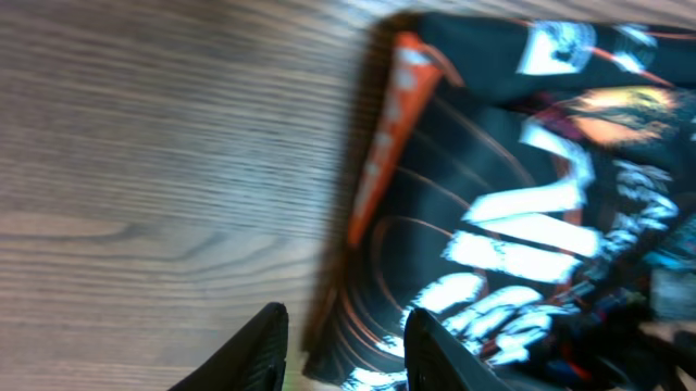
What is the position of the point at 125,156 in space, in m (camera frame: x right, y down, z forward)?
(-0.092, -0.016, 0.145)

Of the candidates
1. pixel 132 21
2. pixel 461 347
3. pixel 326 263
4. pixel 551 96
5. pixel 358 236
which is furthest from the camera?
pixel 326 263

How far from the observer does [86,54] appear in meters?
0.122

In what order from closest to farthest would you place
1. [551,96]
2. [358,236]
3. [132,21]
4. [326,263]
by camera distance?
[132,21] → [551,96] → [358,236] → [326,263]

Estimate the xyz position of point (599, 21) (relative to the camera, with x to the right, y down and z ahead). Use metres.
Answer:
(0.094, -0.066, 0.131)

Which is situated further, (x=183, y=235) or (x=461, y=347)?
(x=183, y=235)

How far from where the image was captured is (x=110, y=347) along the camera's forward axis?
0.213 meters

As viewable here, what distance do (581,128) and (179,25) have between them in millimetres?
161

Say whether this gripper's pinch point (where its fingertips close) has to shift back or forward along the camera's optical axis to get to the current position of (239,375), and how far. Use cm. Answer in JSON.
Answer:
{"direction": "back", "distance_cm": 3.7}

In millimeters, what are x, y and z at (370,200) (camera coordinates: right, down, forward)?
(9, 2, 154)

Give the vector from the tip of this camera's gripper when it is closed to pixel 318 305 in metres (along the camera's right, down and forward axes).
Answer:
(-0.017, 0.031, 0.114)

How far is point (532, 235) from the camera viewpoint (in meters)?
0.170

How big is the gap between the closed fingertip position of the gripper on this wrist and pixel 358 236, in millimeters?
71

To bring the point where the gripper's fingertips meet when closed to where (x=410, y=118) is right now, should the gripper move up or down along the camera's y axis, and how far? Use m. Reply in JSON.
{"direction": "up", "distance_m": 0.063}

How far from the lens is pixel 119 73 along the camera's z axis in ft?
0.414

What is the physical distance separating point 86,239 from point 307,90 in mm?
128

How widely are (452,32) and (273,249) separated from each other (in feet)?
0.415

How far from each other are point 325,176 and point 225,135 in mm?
45

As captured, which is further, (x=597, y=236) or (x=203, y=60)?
(x=597, y=236)

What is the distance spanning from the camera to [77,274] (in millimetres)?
178

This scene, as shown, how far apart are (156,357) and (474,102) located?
238 mm

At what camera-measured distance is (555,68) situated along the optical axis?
132 millimetres

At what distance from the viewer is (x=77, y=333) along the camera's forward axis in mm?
204

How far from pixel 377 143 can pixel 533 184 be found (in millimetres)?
72

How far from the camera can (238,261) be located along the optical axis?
183 mm

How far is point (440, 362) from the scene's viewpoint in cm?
6.4

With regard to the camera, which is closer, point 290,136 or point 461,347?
point 461,347
